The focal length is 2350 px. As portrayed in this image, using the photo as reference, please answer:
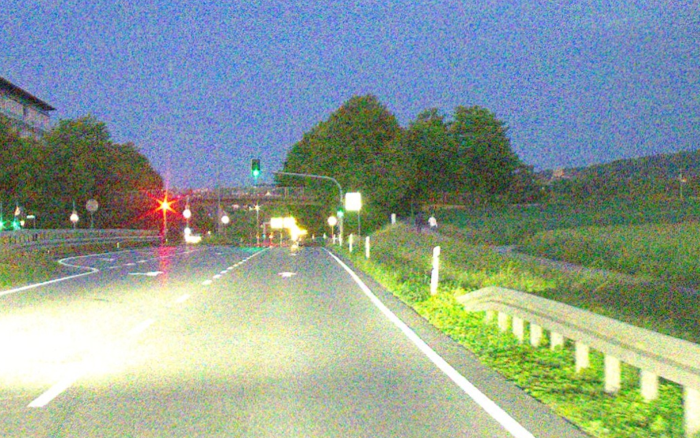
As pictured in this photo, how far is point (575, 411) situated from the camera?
18548 millimetres

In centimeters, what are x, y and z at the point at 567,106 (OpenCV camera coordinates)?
(136, -70, 1473)

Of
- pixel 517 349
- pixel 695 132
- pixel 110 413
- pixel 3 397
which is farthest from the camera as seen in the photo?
pixel 517 349

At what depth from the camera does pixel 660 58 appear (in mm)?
14690

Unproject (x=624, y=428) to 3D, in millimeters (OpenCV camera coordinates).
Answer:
(2010, 1524, 17325)

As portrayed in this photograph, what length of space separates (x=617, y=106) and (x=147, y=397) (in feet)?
20.3

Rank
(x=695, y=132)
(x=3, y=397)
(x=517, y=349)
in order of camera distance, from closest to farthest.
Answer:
(x=695, y=132) < (x=3, y=397) < (x=517, y=349)

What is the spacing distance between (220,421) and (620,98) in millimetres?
4335

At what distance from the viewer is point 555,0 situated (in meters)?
14.8

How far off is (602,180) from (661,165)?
0.40m

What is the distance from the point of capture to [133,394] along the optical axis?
64.5 feet

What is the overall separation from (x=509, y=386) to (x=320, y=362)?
4041 mm

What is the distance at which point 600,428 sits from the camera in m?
17.4

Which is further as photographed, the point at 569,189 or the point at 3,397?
the point at 3,397

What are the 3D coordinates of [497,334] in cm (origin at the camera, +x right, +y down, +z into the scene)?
(190, 148, 3042)

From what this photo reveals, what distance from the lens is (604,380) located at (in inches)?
860

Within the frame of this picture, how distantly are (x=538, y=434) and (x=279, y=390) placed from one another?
424 centimetres

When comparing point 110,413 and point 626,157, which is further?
point 110,413

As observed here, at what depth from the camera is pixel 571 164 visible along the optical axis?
1496 cm

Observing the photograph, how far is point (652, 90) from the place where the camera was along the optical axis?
1473 centimetres

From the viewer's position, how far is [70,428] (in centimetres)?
1656

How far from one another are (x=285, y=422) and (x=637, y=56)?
4257 mm

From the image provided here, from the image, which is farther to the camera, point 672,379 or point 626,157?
point 672,379
